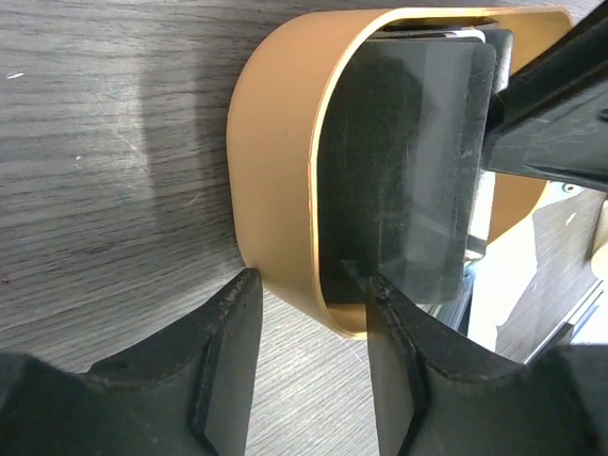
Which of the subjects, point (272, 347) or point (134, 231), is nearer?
point (134, 231)

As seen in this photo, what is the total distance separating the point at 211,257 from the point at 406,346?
0.09 metres

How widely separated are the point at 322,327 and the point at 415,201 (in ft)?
0.29

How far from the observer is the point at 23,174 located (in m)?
0.11

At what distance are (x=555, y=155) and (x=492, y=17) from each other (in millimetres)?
74

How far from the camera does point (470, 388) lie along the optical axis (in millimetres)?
43

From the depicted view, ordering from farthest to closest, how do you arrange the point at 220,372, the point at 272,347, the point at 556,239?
the point at 556,239 → the point at 272,347 → the point at 220,372

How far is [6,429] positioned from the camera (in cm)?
3.3

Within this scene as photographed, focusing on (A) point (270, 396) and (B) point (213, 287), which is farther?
(A) point (270, 396)

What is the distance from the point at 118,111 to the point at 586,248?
0.61 metres

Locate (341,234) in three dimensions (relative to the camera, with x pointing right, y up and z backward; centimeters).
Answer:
(1.2, -0.2, -14.7)

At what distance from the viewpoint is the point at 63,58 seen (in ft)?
0.34

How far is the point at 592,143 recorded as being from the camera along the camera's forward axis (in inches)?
5.52

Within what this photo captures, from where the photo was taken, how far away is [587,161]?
144 millimetres

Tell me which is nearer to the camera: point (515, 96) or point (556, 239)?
point (515, 96)

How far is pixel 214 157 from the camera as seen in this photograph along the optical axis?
0.14 meters

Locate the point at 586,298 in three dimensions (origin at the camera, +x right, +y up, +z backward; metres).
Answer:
(0.420, -0.105, -0.668)

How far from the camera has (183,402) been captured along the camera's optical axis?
2.44 inches

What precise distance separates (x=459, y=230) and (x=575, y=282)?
0.54 meters

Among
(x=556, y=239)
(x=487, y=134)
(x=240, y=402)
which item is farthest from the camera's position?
(x=556, y=239)

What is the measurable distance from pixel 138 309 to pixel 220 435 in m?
0.06

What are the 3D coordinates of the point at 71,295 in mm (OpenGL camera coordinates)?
(-61, -18, -122)

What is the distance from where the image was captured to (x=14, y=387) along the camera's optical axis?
3.3 centimetres
